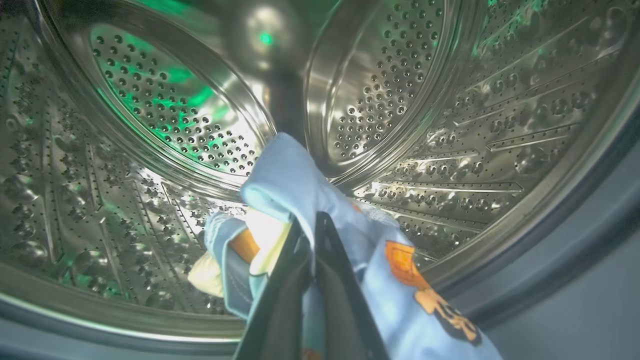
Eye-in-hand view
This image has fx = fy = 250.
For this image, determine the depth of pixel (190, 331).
17.2 centimetres.
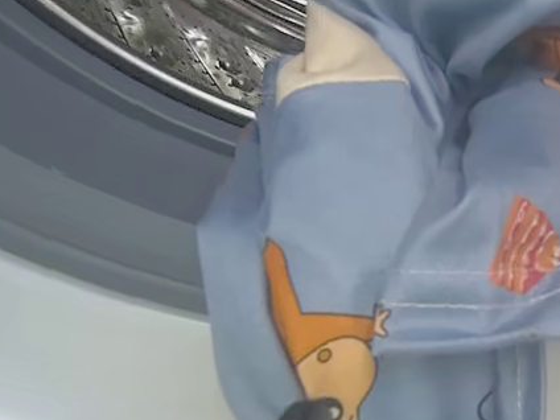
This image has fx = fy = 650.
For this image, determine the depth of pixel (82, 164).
18.9 centimetres.
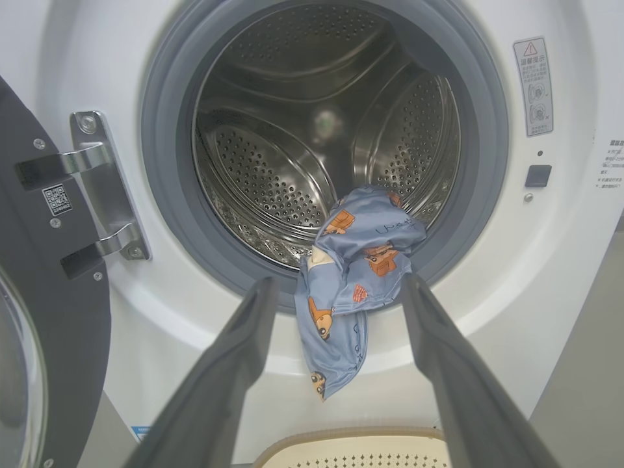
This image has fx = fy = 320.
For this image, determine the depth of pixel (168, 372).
39.8 centimetres.
